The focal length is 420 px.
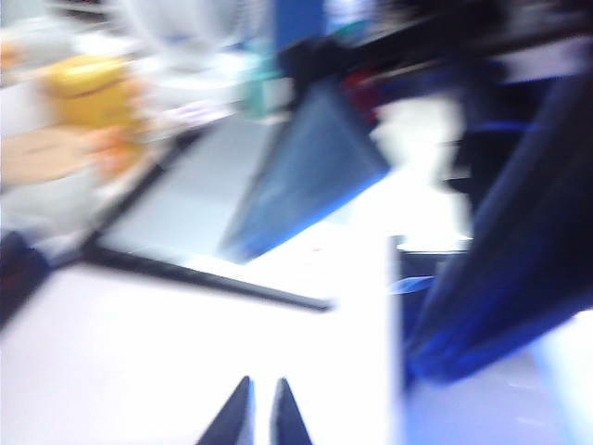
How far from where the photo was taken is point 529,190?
0.202 ft

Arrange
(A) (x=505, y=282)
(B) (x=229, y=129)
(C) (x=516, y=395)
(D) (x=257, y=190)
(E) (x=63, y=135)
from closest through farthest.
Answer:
(A) (x=505, y=282), (D) (x=257, y=190), (C) (x=516, y=395), (E) (x=63, y=135), (B) (x=229, y=129)

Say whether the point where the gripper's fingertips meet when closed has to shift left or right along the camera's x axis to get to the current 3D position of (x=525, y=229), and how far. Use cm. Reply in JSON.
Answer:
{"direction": "right", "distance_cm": 4.1}

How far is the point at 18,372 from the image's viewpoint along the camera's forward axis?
0.317 metres

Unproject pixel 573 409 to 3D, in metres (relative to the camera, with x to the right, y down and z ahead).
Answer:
(0.211, 0.146, 0.330)

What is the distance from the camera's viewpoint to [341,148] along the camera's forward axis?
148 millimetres

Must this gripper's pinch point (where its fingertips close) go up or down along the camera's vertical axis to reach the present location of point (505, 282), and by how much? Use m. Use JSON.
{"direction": "up", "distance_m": 0.029}

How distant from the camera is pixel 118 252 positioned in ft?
1.305

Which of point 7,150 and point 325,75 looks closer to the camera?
point 325,75

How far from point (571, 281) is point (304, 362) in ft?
0.991

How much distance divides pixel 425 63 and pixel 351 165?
41mm

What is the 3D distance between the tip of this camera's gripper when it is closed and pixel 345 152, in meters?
0.087

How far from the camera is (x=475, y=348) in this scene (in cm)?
6.2

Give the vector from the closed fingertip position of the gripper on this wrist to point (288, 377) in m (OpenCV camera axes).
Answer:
(-0.003, 0.083, 0.236)

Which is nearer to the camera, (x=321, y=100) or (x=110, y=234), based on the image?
(x=321, y=100)

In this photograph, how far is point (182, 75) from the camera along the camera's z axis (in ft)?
2.232

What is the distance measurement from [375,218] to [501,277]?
448 millimetres

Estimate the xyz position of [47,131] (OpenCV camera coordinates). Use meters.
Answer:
(-0.267, -0.096, 0.440)

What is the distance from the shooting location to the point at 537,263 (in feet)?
0.201

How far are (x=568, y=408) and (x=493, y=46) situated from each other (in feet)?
1.075

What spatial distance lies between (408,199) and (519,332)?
0.498m

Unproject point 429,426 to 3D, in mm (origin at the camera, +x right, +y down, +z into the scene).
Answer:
(92, 149, 310)

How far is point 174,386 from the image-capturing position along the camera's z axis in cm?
31.9

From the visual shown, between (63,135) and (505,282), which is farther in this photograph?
(63,135)

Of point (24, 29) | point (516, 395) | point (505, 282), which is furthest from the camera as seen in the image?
point (24, 29)

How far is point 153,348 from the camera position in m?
0.343

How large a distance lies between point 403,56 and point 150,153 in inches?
19.36
